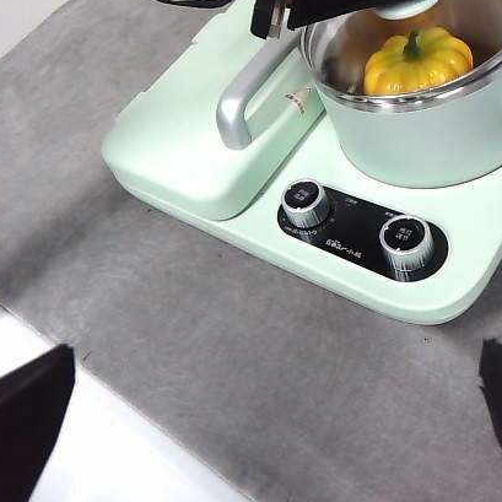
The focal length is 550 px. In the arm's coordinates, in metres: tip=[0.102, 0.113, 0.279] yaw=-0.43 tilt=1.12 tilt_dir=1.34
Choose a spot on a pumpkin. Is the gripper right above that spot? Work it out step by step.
Pumpkin: at (417, 61)
Where the gripper would land: below the image
Error right in the image ≈ 0.052 m
Error up in the image ≈ 0.297 m
Image right, in the arm's axes = (cos(yaw), sin(yaw)) = (cos(-0.43), sin(-0.43)) = (0.909, -0.417)
Image up, in the arm's axes = (-sin(yaw), cos(yaw)) = (0.417, 0.909)
Move = error right · image right + error up · image up = 0.052 · (0.909, -0.417) + 0.297 · (0.417, 0.909) = (0.171, 0.248) m
New position = tip + move = (0.102, 0.113) + (0.171, 0.248) = (0.273, 0.361) m
Length of the move = √(0.171² + 0.248²) = 0.301 m
Lined up (within 0.02 m)? 0.301 ≥ 0.02, so no
